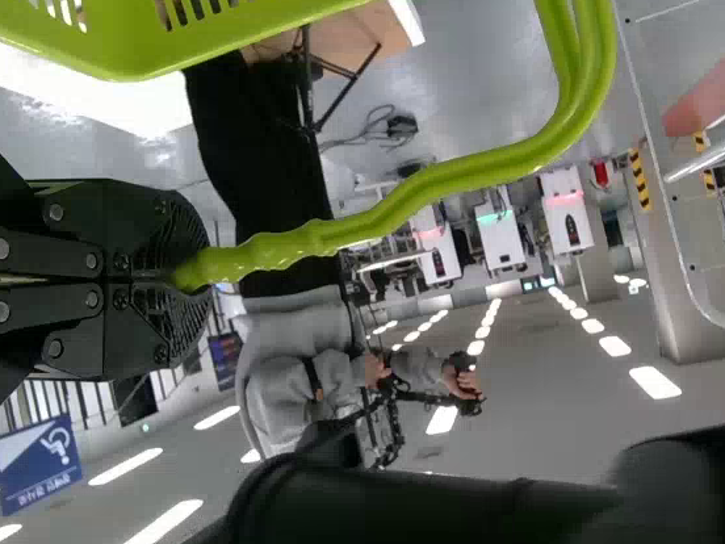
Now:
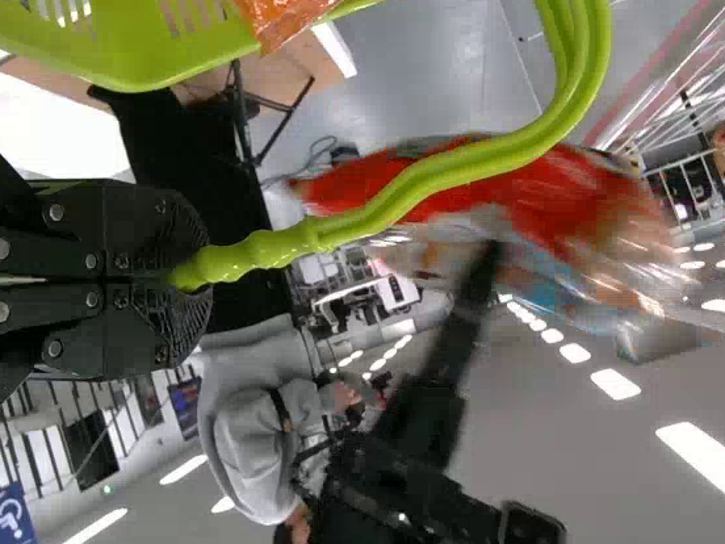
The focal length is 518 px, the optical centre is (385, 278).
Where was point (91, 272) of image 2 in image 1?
on the gripper
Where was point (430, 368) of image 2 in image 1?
moved
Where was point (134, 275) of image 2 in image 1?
on the gripper
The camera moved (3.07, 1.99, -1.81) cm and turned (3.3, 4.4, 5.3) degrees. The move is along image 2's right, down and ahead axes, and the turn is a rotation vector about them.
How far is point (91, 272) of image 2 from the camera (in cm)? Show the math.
Match in image 1: it moves with the camera, so can't triangulate
Estimated depth ≈ 15.0 cm
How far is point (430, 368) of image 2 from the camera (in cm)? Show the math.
Match in image 1: it moved, so can't triangulate
Estimated depth ≈ 33.4 cm
